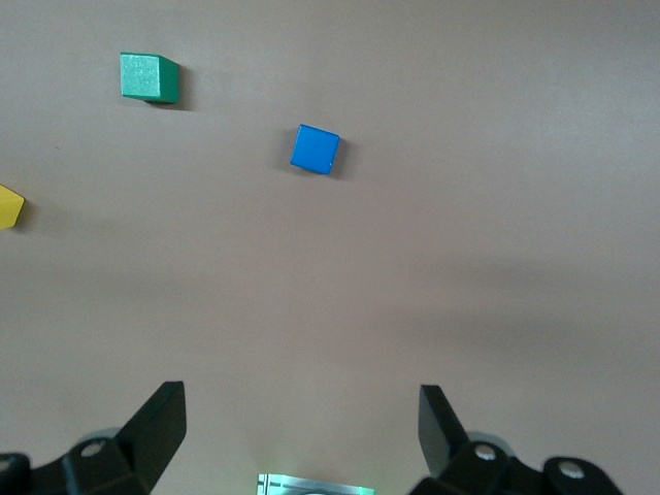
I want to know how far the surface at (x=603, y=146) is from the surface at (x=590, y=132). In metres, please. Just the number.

0.026

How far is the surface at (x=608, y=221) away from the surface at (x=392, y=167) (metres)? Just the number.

0.300

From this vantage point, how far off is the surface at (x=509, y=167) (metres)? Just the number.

0.522

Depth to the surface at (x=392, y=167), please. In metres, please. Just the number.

0.530

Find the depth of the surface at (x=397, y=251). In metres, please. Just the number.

0.556

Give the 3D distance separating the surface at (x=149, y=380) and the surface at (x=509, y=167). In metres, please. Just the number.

0.617

